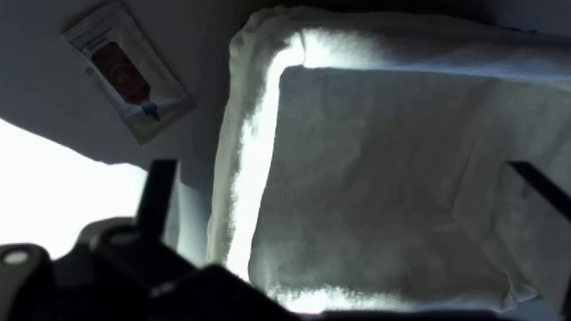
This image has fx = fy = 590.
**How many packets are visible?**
Just one

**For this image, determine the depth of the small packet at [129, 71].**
In camera coordinates, the small packet at [129, 71] has a depth of 12.0 inches.

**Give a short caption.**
Cloth-lined container beside a small packet

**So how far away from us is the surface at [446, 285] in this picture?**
Measured from the camera, the surface at [446, 285] is 12.8 inches away.

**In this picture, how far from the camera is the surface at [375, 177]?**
The surface at [375, 177] lies at roughly 14.1 inches from the camera.

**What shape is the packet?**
The packet is a flat rectangle.

